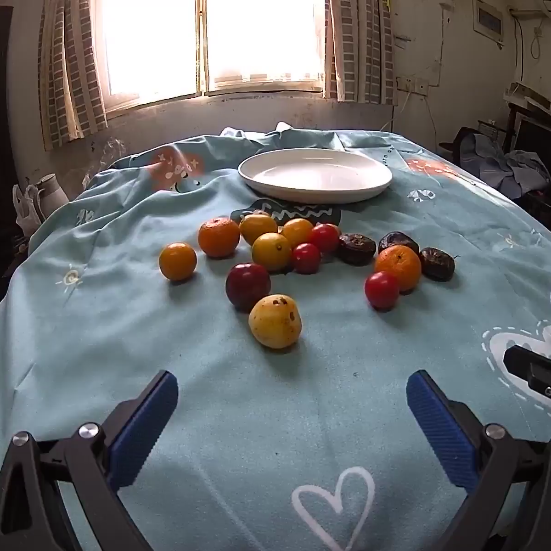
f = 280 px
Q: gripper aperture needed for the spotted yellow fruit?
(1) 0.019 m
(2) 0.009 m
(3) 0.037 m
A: 3
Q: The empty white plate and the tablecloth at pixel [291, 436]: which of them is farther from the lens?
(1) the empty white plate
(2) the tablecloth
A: 1
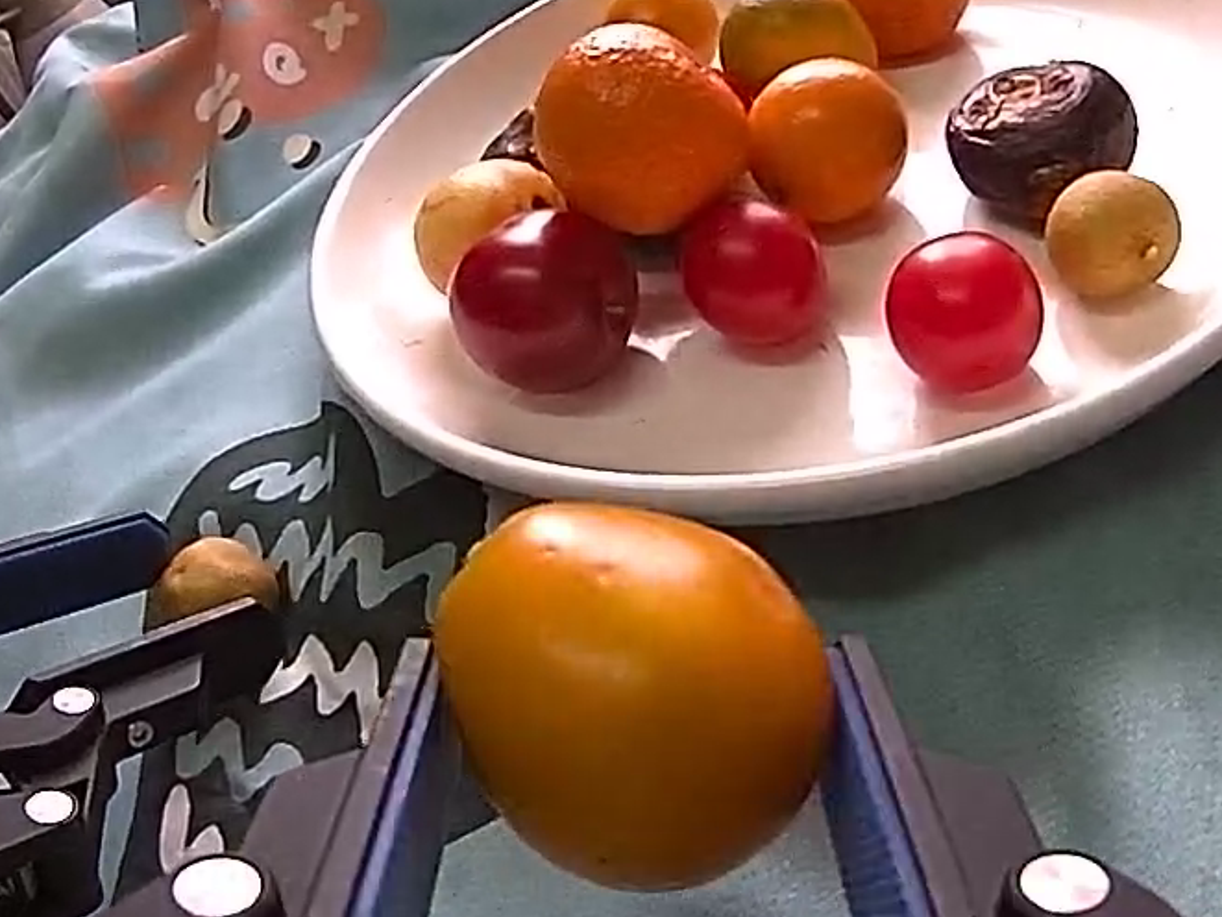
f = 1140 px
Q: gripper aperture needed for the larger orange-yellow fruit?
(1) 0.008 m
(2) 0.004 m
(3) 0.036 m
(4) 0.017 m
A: 3
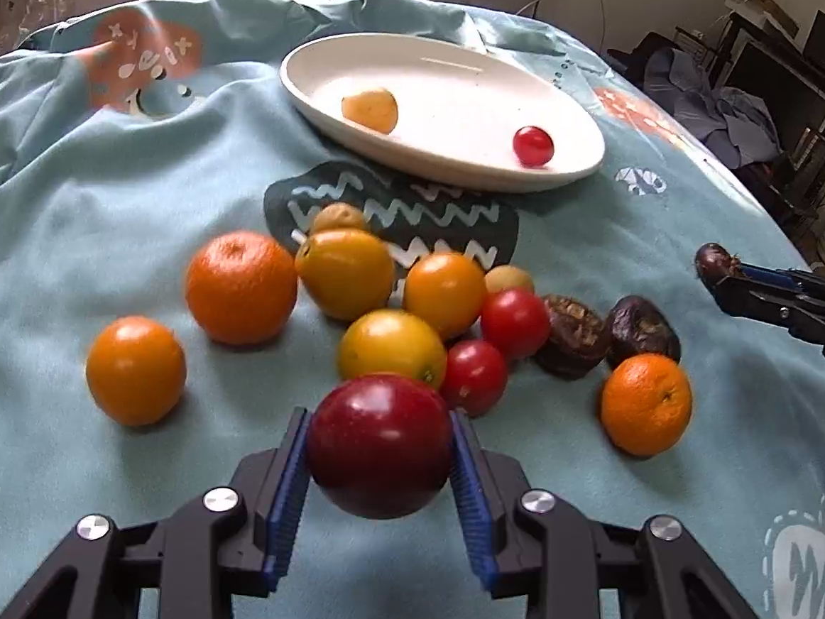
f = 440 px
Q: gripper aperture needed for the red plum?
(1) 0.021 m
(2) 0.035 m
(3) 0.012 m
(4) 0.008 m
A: 2
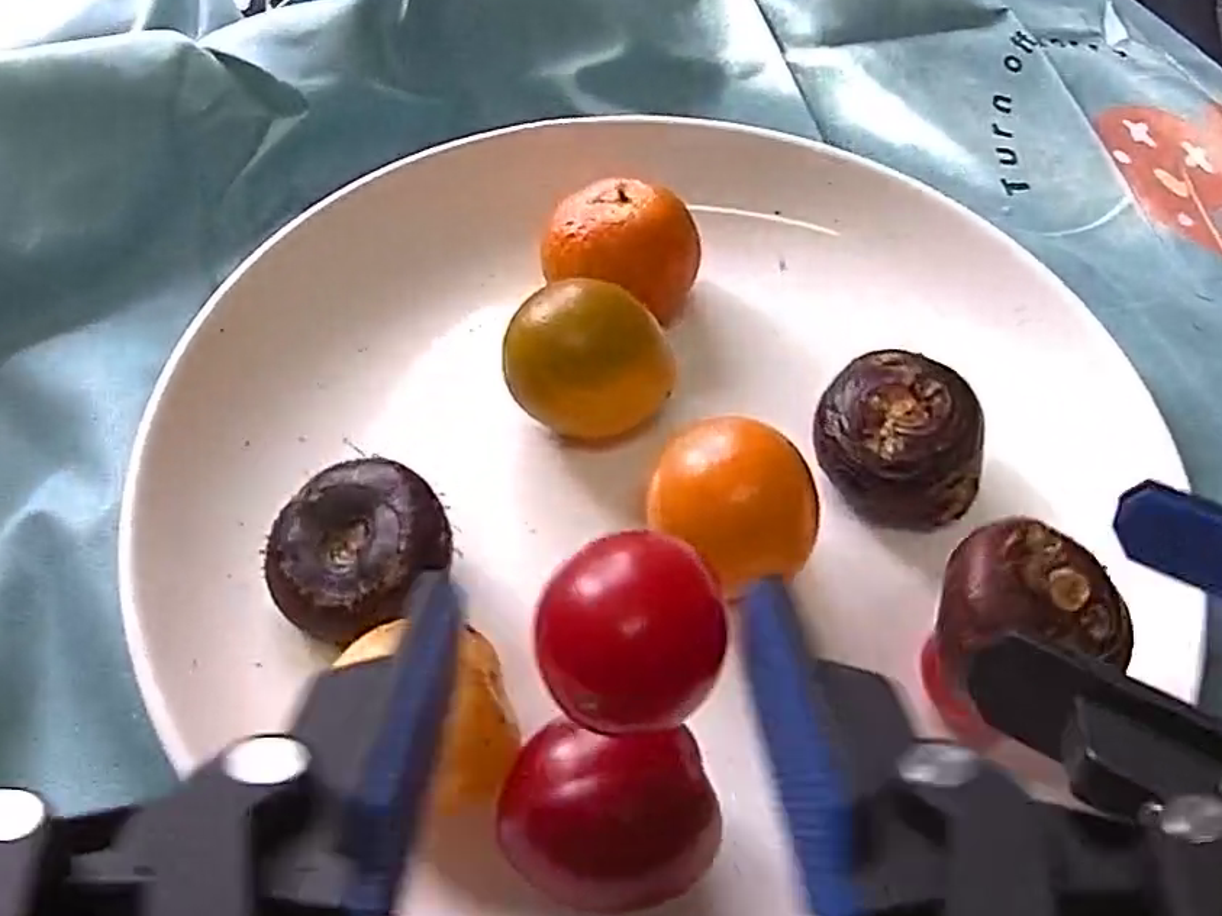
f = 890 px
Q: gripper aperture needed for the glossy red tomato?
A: 0.026 m
